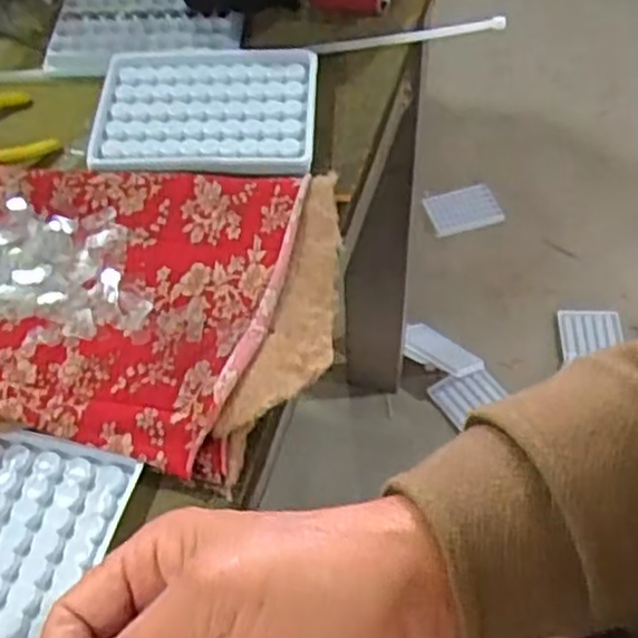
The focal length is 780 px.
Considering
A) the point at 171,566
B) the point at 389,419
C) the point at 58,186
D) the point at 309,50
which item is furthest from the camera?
the point at 389,419

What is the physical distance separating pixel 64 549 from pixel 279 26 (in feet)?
1.203

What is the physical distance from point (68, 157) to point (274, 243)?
0.508ft

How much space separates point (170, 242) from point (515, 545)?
24.4 cm

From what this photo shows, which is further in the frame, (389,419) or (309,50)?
(389,419)

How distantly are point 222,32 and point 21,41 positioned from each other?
147mm

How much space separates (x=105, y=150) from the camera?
45.3cm

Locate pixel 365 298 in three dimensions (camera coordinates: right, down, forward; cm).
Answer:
(5.6, -2.5, 94.1)

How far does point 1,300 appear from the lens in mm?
394

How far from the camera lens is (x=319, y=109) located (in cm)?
47.4

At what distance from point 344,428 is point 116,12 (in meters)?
0.707

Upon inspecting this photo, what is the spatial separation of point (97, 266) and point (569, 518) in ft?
0.876

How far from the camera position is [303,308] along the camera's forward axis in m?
0.384

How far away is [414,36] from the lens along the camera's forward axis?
0.511 meters

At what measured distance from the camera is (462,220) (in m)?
1.346

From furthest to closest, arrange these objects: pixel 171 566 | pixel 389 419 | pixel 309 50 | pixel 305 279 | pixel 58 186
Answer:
pixel 389 419 > pixel 309 50 > pixel 58 186 > pixel 305 279 > pixel 171 566

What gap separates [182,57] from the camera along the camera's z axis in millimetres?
493

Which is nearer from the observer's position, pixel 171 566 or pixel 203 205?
pixel 171 566

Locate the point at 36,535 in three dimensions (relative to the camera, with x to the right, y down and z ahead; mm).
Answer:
(-123, 95, 336)

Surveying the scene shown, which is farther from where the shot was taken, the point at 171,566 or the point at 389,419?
the point at 389,419

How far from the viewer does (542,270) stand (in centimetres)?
128.8

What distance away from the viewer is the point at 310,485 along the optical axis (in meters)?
1.072

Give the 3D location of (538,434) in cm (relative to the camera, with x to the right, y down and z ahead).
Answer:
(7.5, 4.0, 26.4)
